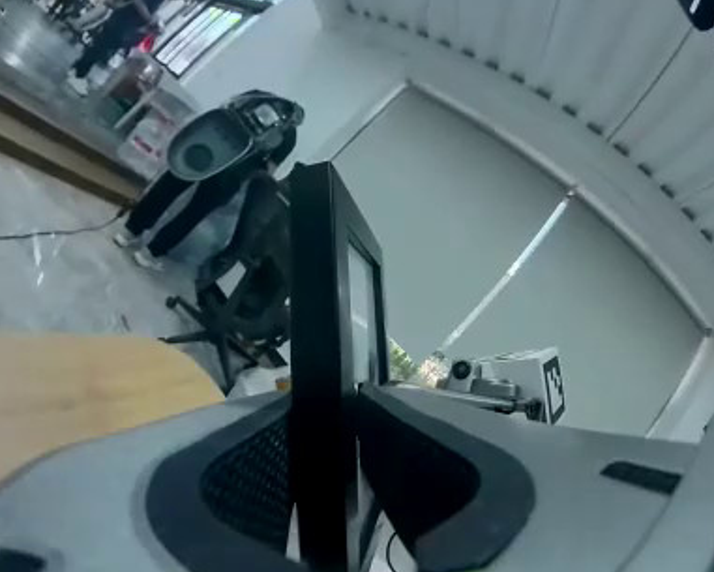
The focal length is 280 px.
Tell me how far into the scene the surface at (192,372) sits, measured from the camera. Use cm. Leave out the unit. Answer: 65.1
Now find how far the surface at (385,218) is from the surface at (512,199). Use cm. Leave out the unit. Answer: 101.6
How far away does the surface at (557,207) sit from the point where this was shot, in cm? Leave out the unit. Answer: 196.1
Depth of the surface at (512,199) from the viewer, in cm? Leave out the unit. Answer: 203.3
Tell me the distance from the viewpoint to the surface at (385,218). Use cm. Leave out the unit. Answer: 219.6
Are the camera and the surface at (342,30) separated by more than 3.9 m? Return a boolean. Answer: False
